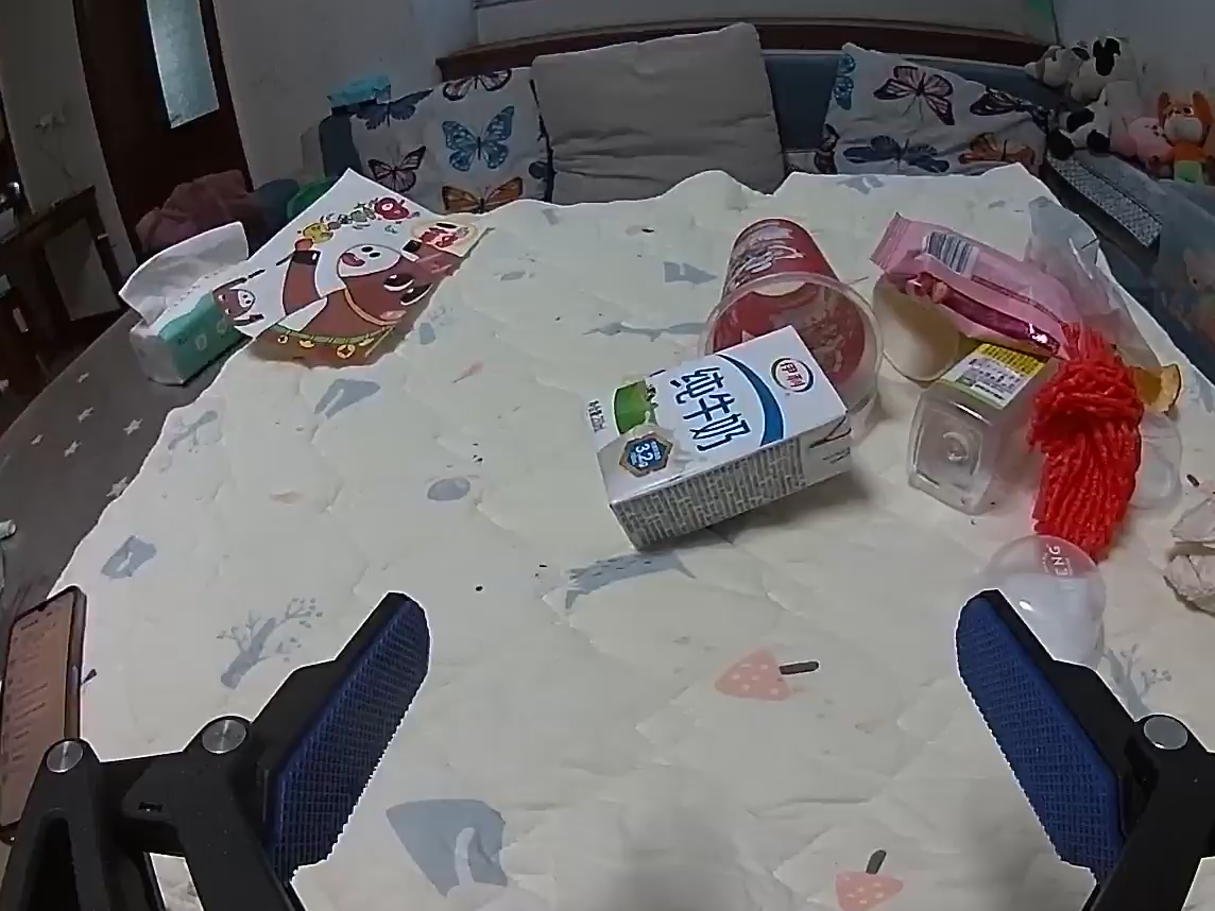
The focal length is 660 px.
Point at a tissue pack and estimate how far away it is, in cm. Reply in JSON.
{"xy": [180, 314], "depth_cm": 45.7}
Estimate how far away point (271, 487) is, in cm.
33.8
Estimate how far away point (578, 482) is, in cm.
33.0
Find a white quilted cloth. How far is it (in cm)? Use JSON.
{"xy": [647, 712], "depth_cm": 22.3}
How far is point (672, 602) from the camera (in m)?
0.26
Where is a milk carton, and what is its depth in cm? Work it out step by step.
Location: (721, 442)
Endpoints: (602, 478), (839, 394)
Apparent size = √((839 - 602)² + (478 - 394)²) = 251 px
Actual size ≈ 10.6 cm
Depth = focal length × actual size / apparent size = 660 × 10.6 / 251 = 27.9 cm
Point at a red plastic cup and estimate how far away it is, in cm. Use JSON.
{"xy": [789, 311], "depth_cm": 30.7}
